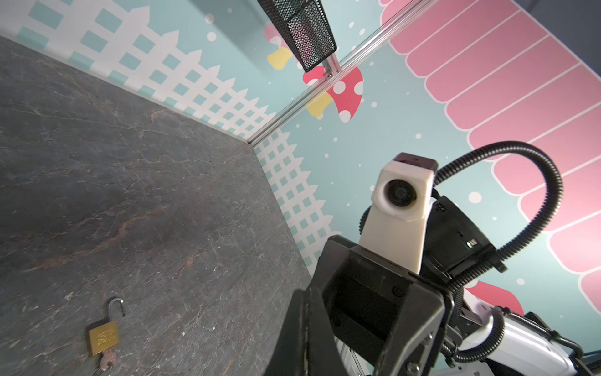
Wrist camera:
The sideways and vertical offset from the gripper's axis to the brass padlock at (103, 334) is 22.3cm left and 16.1cm down.
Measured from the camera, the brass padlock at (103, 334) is 23.5cm away.
